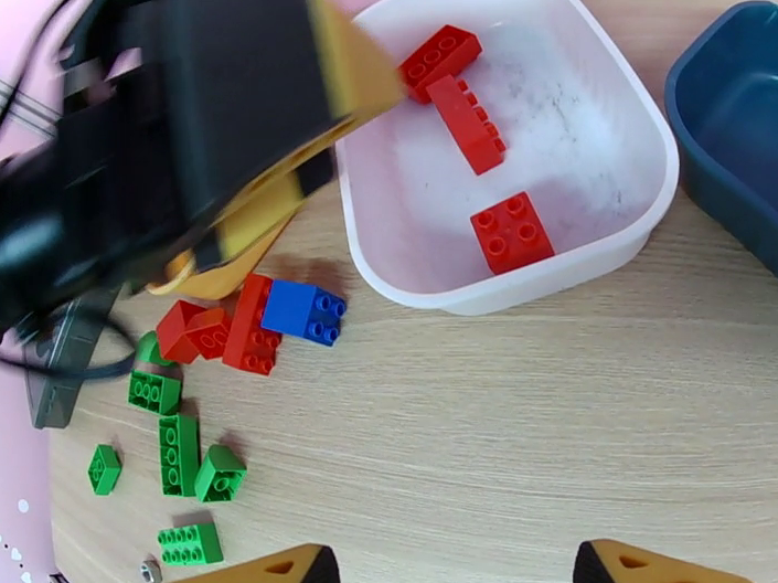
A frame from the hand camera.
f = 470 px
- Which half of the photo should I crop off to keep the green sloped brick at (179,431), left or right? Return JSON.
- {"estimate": "right"}
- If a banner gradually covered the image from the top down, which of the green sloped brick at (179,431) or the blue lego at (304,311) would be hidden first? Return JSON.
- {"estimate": "the blue lego"}
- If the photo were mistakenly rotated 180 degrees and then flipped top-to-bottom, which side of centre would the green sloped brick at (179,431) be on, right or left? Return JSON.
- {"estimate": "right"}
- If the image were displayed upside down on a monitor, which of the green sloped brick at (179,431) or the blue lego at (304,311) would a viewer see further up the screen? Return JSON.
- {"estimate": "the green sloped brick"}
